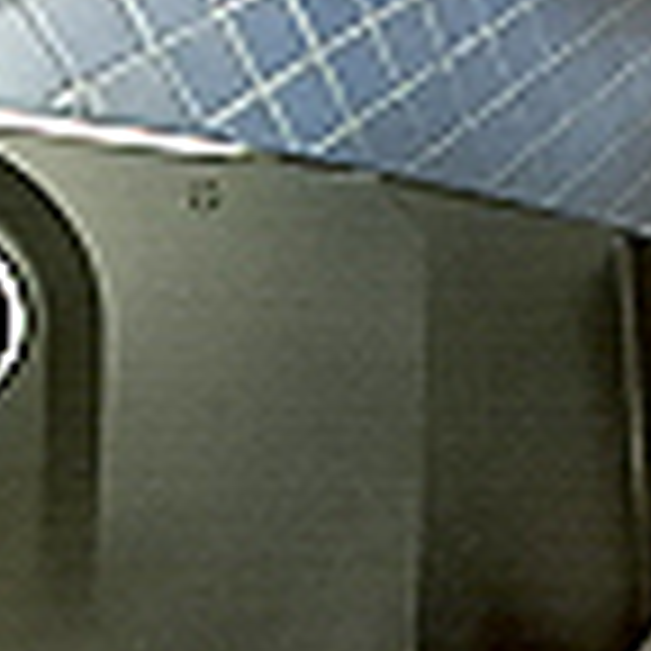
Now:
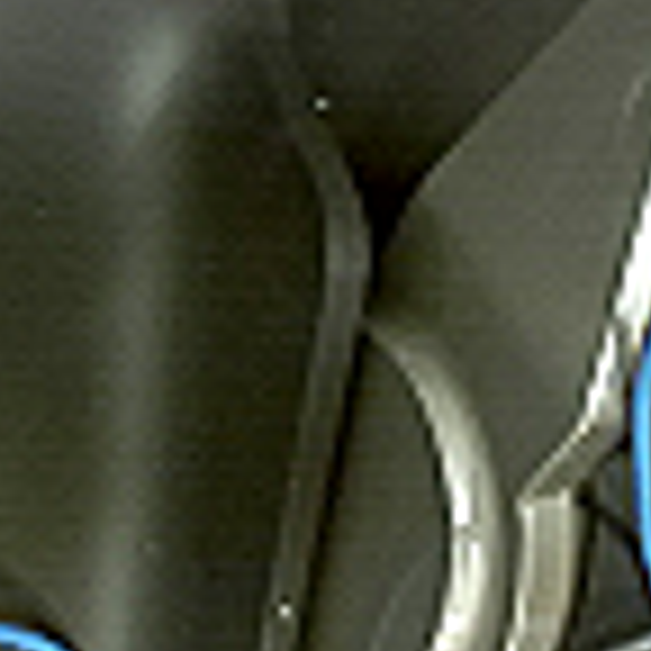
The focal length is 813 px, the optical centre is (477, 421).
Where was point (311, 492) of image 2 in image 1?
out of view
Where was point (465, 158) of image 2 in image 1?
out of view
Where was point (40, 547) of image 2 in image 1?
out of view
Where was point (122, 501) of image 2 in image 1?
out of view
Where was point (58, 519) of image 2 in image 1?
out of view
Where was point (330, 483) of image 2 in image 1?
out of view
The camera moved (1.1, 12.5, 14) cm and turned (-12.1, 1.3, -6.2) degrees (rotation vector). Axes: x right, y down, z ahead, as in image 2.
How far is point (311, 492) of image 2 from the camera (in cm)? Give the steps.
Match in image 1: out of view, so can't triangulate
Estimated depth: about 20.2 cm
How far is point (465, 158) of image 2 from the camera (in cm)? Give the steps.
Match in image 1: out of view, so can't triangulate
Estimated depth: about 18.1 cm
